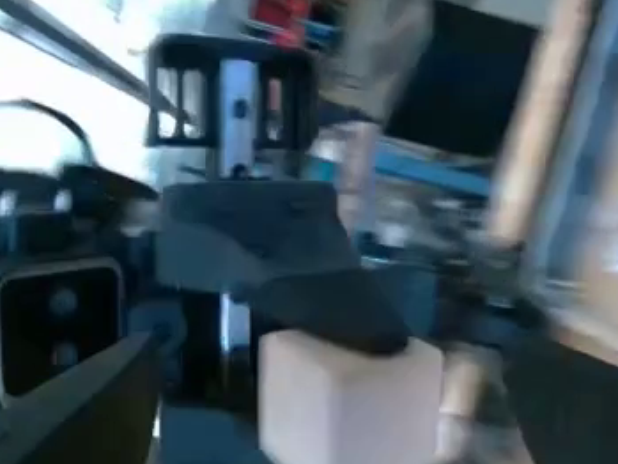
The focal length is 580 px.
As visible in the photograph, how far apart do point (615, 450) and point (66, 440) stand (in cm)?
7.2

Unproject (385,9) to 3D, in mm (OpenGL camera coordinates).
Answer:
(626, 1839, -4800)

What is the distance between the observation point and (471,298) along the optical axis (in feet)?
1.826

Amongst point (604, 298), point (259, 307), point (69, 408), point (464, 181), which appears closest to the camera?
point (69, 408)

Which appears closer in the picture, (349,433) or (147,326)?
(349,433)

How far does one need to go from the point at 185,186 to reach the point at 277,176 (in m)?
0.037

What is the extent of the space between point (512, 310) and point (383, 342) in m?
0.477

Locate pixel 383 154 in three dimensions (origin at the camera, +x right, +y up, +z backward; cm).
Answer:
(22.5, 23.4, -176.3)

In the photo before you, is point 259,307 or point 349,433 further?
point 259,307

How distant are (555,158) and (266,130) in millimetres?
466

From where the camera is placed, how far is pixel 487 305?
556 mm

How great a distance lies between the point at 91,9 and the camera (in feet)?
9.424

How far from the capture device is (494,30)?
2197 millimetres

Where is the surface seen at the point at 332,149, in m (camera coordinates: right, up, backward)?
(0.071, 0.261, -1.830)

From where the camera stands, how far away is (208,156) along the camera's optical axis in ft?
0.655

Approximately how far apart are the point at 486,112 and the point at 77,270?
2367mm

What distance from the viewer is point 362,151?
1743mm

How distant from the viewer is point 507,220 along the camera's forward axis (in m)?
0.671

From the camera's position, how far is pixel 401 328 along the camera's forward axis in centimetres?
12.6

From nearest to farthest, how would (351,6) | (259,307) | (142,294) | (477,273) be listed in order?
(259,307) → (142,294) → (477,273) → (351,6)

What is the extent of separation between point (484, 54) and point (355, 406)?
230.8 centimetres

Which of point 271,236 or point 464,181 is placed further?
point 464,181

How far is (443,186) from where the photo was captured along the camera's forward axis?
1.791 meters
